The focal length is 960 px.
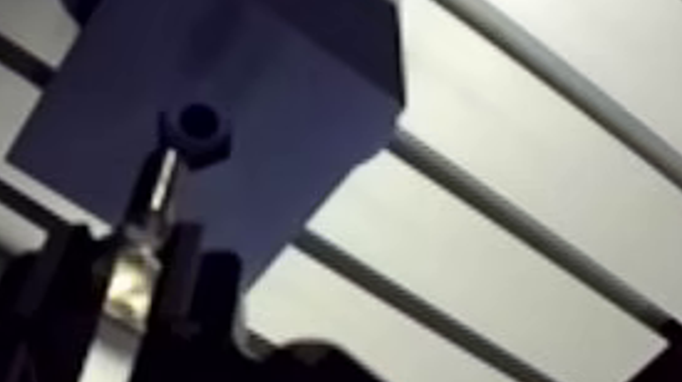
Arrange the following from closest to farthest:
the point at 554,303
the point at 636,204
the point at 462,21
1. the point at 462,21
2. the point at 636,204
3. the point at 554,303

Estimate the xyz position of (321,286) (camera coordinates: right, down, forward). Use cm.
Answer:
(-0.7, 3.4, 34.1)

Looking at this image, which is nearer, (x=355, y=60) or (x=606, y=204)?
(x=355, y=60)

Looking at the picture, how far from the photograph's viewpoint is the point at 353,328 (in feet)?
1.151

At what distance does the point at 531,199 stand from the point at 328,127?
114 millimetres

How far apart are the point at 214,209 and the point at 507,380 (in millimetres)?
170

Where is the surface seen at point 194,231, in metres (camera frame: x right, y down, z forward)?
(-0.026, 0.007, 0.170)

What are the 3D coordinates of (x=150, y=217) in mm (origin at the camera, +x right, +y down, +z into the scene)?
(-38, 5, 185)

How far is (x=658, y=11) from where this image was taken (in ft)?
0.930

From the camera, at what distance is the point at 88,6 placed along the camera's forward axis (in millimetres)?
277

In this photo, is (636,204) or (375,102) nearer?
(375,102)

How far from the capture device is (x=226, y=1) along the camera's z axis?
0.216 meters

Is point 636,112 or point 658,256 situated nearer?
point 636,112

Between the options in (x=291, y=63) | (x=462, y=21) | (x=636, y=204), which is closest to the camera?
(x=291, y=63)

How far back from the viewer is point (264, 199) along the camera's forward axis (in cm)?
24.0

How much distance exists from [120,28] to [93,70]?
0.043 ft

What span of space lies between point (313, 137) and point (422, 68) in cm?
7.7

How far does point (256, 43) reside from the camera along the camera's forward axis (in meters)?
0.220

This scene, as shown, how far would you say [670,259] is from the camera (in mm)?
331

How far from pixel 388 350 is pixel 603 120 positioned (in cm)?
11.8

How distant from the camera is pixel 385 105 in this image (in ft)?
0.744

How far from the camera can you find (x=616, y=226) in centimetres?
32.4

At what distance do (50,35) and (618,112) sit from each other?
0.623 ft
